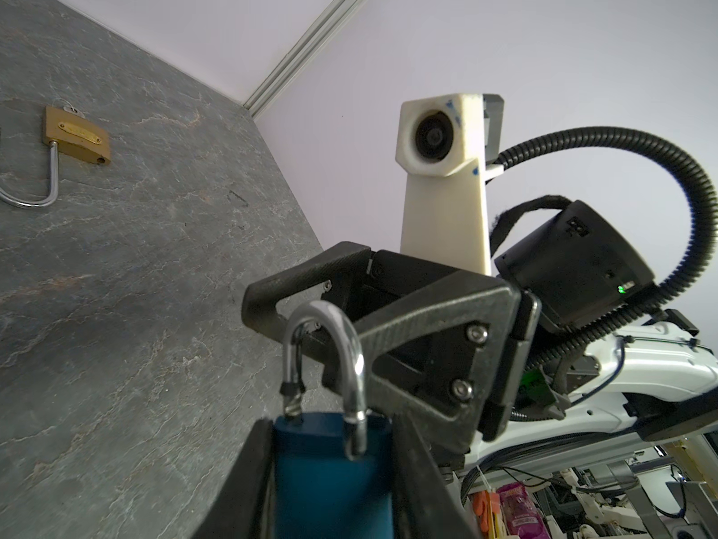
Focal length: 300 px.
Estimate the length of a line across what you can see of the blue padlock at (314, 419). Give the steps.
Physical size ≈ 3.4 cm
Opposite edges: (276, 420), (386, 419)
Apparent size = sqrt((386 - 276)^2 + (420 - 419)^2) = 110 px
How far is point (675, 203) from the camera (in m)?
0.533
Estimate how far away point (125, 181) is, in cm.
36.1
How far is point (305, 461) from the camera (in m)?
0.086
